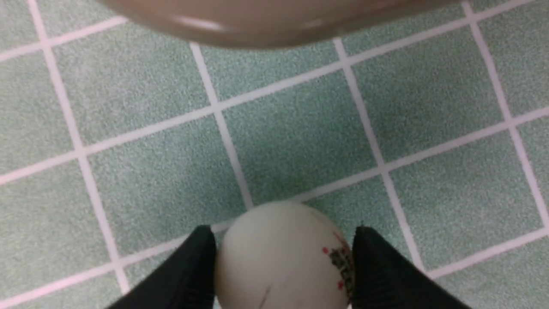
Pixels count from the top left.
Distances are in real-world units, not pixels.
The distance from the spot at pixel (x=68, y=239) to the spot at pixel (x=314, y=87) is 3.8 inches.
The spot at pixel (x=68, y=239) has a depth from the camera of 5.1 inches.
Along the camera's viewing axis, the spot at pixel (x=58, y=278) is 5.0 inches out.
